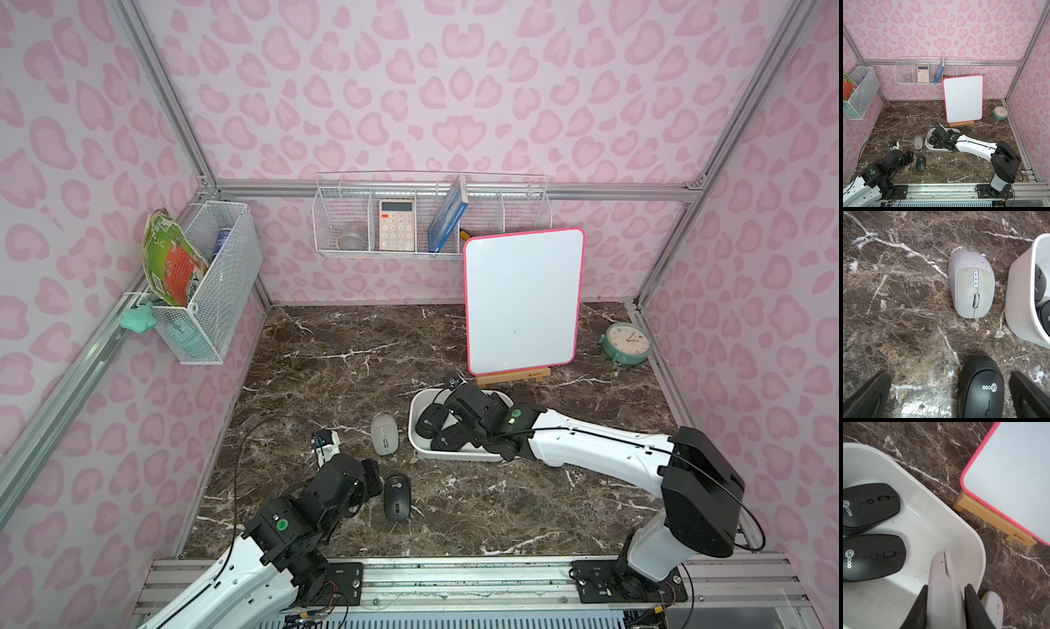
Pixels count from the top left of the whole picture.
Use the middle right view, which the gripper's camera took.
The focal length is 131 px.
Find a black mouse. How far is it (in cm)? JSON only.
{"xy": [981, 391], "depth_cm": 15.5}
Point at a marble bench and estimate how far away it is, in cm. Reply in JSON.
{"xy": [847, 287], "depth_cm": 16.2}
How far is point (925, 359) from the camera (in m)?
0.172
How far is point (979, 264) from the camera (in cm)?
18.3
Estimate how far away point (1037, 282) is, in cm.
22.4
